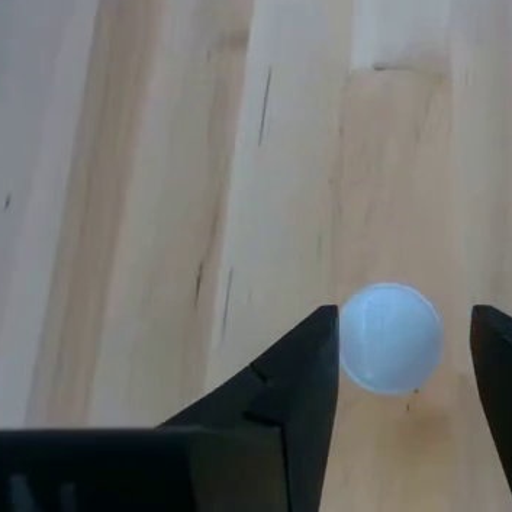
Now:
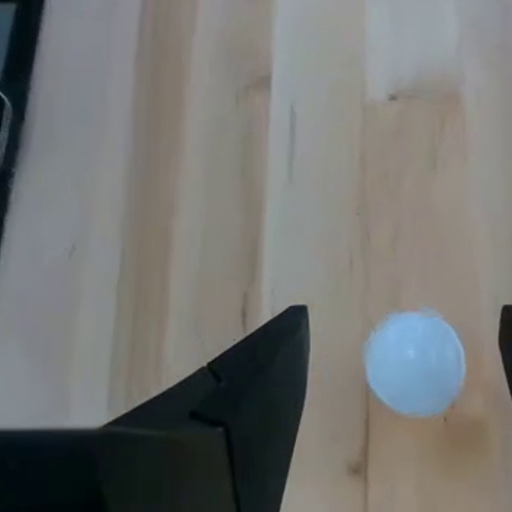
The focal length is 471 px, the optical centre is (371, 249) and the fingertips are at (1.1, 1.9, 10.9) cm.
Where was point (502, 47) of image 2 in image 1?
[495, 29]
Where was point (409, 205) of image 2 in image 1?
[387, 181]
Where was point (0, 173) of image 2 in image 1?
out of view
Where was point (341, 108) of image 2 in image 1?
[323, 74]
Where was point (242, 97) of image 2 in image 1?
[214, 54]
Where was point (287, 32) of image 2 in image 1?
out of view
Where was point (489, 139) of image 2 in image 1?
[475, 122]
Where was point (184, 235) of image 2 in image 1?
[138, 196]
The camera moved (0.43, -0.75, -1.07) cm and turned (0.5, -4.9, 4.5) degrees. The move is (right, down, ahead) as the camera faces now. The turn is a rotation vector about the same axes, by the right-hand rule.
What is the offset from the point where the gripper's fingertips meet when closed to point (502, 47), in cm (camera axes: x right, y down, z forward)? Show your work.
In image 1: (495, 29)
Lens distortion: small
Without the rotation = (495, 29) rotated by (-0.5, 4.9, -4.5) degrees = (520, 18)
Parallax in y = 18 - 47 = -29 px
Pixels from centre = 18 - 249 = -231 px
Depth = (focal length · move down - pixels from centre · move ahead) / parallax = (471 · (-0.75) - (-231) · (-1.07)) / (-29) = (-353.25 - 247.17) / (-29) = -600.42 / (-29) = 20.7 cm
Right of the camera = (x - centre x) · depth / focal length = (502 - 371) · 20.7 / 471 = 5.8 cm
Down from the camera = (y - centre y) · depth / focal length = (47 - 249) · 20.7 / 471 = -8.9 cm
Offset = (right, down, depth) - fingertips = (5.8, -8.9, 20.7) - (1.1, 1.9, 10.9) = (4.7, -10.8, 9.8) cm
If I closed now, would that point be between the fingertips? no
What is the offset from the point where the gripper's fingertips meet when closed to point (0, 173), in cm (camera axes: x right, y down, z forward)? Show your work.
In image 1: out of view, so can't triangulate
Estimated depth ≈ 23.4 cm
Right of the camera ≈ -18.8 cm
Down from the camera ≈ -3.8 cm
Offset = (right, down, depth) - fingertips = (-18.8, -3.8, 23.4) - (1.1, 1.9, 10.9) = (-19.9, -5.7, 12.5) cm
If I closed now, would that point be between the fingertips? no
